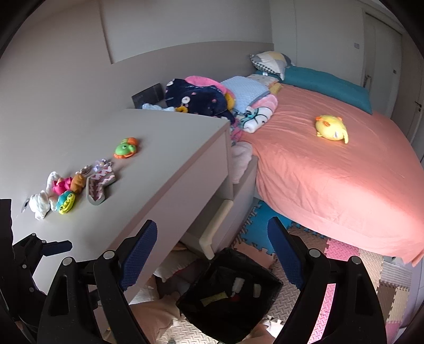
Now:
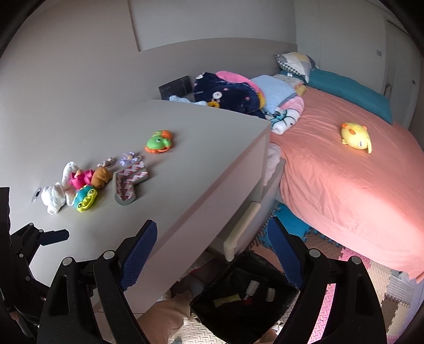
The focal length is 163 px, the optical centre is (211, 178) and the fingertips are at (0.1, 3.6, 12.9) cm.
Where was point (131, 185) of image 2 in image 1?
[101, 187]
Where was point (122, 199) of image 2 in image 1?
[93, 200]
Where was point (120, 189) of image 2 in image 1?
[93, 191]
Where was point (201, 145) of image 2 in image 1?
[161, 148]
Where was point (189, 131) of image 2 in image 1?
[152, 137]
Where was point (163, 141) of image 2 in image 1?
[128, 147]
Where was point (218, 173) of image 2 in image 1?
[173, 172]
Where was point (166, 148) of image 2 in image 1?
[131, 153]
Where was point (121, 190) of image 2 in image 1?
[93, 192]
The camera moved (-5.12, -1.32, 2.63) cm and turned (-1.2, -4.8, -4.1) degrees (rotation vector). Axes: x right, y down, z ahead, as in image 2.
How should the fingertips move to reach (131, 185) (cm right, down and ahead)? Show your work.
Same point in image 1: (101, 187)
Lens distortion: too large to triangulate
Depth ≈ 23.5 cm
Right of the camera ≈ -12.7 cm
Down from the camera ≈ 1.2 cm
From the fingertips = (right, down, depth) - fingertips = (-12.7, 1.2, 23.5) - (0.1, 3.6, 12.9) = (-12.8, -2.4, 10.6) cm
Between the fingers? no
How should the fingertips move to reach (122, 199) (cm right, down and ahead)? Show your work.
Same point in image 1: (93, 200)
Lens distortion: significant, but it mostly cancels in the depth
Without the rotation = (93, 200) rotated by (1.2, 4.8, 4.1) degrees = (112, 188)
Parallax in y = 188 - 199 = -11 px
Pixels from centre = 188 - 178 = 10 px
Depth = (focal length × move down - pixels from centre × move ahead) / parallax = (163 × (-1.32) - 10 × 2.63) / (-11) = (-215.16 - 26.3) / (-11) = -241.46 / (-11) = 22.0 cm
Right of the camera ≈ -13.7 cm
Down from the camera ≈ 3.3 cm
From the fingertips = (right, down, depth) - fingertips = (-13.7, 3.3, 22.0) - (0.1, 3.6, 12.9) = (-13.8, -0.3, 9.1) cm
Between the fingers? no
